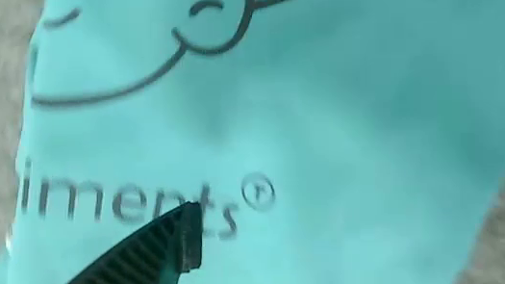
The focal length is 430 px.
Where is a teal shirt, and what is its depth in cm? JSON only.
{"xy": [317, 107], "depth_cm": 15.0}
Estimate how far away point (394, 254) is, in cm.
16.1
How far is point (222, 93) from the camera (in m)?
0.15
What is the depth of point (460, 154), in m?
0.15
